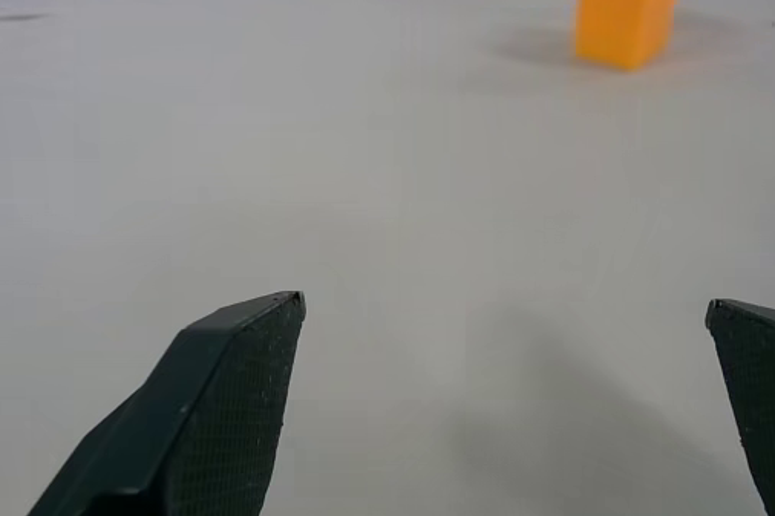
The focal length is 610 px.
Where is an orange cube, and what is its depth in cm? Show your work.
Position in the image: (627, 9)
Endpoints: (577, 0), (673, 11)
Size in pixels = √((673 - 577)² + (11 - 0)²) = 97 px
Real size ≈ 4.0 cm
Depth = focal length × real size / size in pixels = 610 × 4.0 / 97 = 25.2 cm
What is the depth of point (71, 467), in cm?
5.8
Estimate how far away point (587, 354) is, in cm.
13.5
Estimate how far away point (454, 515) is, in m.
0.11
